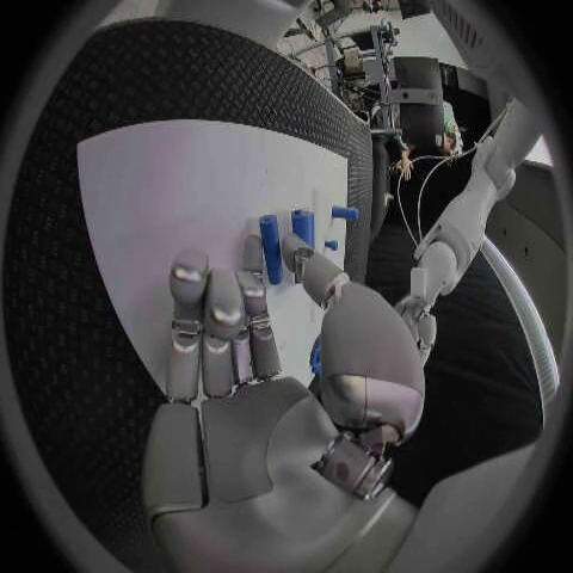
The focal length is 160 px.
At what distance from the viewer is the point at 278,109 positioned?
130 millimetres

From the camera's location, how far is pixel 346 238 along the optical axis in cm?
35.8

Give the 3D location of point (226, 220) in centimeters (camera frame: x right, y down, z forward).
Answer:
(-4.4, -4.1, 11.6)

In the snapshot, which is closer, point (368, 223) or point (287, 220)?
point (287, 220)

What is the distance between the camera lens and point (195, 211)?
0.10m

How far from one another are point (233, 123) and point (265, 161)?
4.2 centimetres

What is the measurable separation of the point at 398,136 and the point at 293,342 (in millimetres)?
1188

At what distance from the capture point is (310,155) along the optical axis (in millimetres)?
185

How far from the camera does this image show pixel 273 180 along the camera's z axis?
0.476 feet

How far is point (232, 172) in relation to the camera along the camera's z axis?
4.35 inches

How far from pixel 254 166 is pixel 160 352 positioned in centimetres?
14.2

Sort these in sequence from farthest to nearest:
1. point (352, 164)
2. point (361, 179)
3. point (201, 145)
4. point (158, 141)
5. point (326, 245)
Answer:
1. point (361, 179)
2. point (352, 164)
3. point (326, 245)
4. point (201, 145)
5. point (158, 141)

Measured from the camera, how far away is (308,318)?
263 mm

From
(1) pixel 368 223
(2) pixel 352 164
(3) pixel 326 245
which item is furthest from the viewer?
(1) pixel 368 223

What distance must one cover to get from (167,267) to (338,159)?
11.93 inches

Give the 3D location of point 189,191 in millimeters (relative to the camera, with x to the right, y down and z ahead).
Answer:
(-62, -50, 89)

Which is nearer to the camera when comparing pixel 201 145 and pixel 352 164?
pixel 201 145

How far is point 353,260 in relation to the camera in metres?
0.45

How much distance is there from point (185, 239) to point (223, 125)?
7.6 centimetres

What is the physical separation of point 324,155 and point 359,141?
267 mm

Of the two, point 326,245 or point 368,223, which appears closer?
point 326,245

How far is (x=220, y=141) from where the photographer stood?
96 mm

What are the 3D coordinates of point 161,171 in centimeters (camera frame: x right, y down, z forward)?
(-7.4, -5.6, 7.2)
